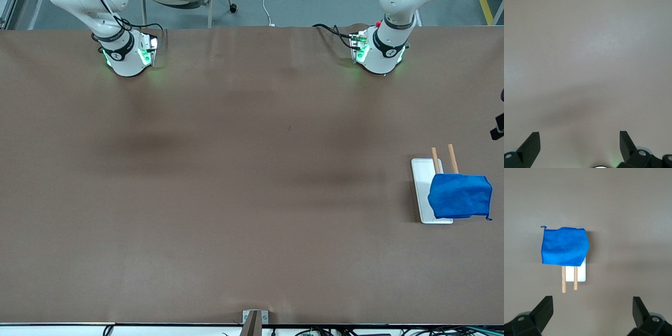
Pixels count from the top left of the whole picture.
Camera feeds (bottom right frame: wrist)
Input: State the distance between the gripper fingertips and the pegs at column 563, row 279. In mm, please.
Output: 381 mm
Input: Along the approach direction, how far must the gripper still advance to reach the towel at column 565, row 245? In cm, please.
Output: 31.9 cm
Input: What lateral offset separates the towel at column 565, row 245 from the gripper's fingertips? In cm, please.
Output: left by 11.8 cm
